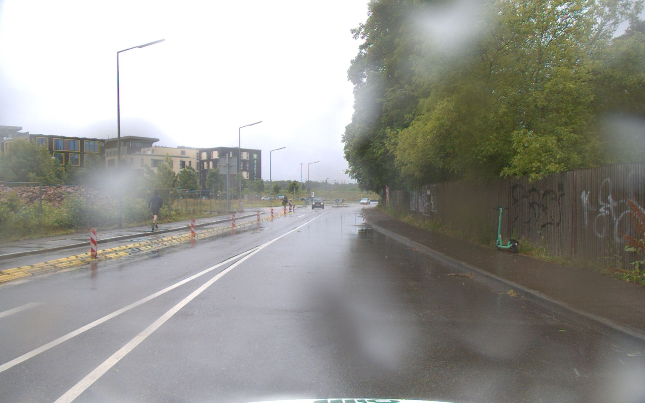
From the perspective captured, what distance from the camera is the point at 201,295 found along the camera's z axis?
8.18 meters

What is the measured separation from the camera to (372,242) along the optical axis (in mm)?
68742

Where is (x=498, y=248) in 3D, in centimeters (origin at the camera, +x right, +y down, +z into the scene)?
(478, 135, 1519)

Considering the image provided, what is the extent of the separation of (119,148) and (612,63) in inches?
851

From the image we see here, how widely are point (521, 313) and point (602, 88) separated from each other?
1310 centimetres

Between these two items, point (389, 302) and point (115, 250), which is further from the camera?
point (115, 250)

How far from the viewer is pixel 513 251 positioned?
46.7ft

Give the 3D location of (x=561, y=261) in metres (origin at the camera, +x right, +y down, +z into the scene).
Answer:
(5.21, 1.34, 12.10)

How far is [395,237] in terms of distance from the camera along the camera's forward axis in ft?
71.0

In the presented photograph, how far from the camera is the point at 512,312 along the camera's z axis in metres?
7.43

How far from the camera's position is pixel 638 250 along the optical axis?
32.9 feet

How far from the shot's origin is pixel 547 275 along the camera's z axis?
9.87 metres

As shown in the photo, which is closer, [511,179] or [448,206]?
[511,179]

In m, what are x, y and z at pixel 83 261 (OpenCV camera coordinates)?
(-5.77, 1.44, 12.84)

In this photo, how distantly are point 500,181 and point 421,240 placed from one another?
316 cm

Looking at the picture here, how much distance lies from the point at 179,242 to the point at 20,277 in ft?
31.1

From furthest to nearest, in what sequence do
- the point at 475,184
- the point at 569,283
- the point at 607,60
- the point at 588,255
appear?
the point at 475,184 → the point at 607,60 → the point at 588,255 → the point at 569,283

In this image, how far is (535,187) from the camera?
48.0ft

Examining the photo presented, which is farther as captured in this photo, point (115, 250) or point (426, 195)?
point (426, 195)

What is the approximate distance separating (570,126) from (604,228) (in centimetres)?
382

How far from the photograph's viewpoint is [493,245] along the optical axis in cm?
1588

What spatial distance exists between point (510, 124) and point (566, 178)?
301cm

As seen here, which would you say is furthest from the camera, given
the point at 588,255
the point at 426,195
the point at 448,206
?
the point at 426,195
